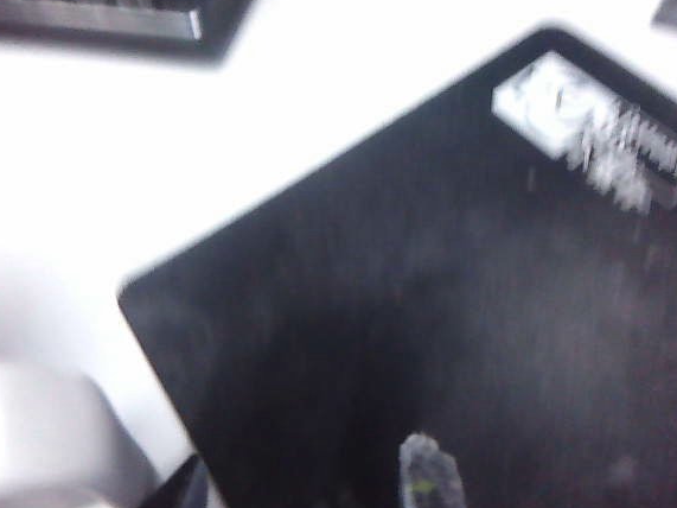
Range to the surface at [142, 353]? [cm] No need to be exact. Number only. 17
Range to the surface at [278, 464]? [cm] No need to be exact. Number only. 15
Range to the surface at [425, 267]? [cm] No need to be exact. Number only. 18
Range to the surface at [250, 425]? [cm] No need to be exact. Number only. 16
Range to the surface at [282, 245]? [cm] No need to be exact. Number only. 19
